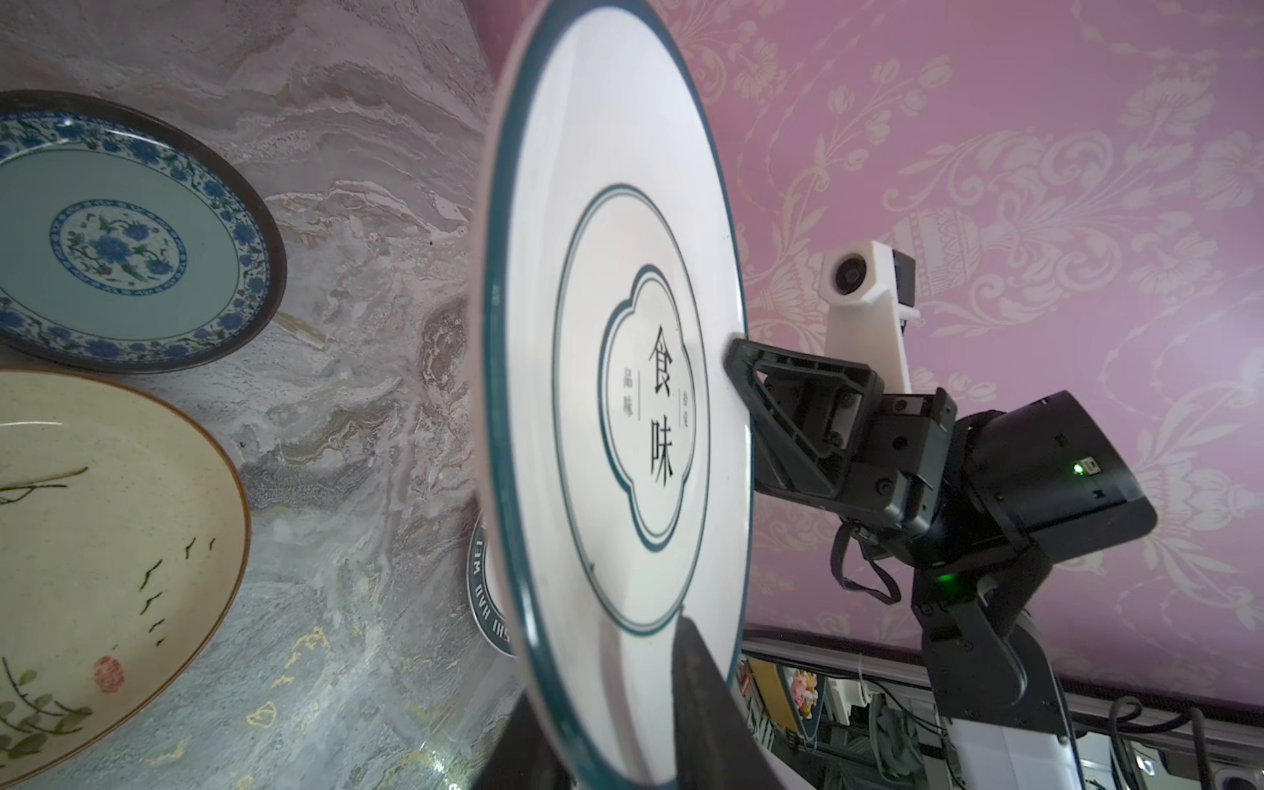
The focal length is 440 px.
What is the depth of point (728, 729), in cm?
6.4
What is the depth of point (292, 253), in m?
0.34
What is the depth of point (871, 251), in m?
0.24
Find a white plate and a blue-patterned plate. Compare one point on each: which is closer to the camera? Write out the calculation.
White plate: pixel (607, 311), depth ≈ 10.8 cm
Blue-patterned plate: pixel (142, 259), depth ≈ 27.4 cm
Compare the depths: 10.8 < 27.4
Closer to the camera: white plate
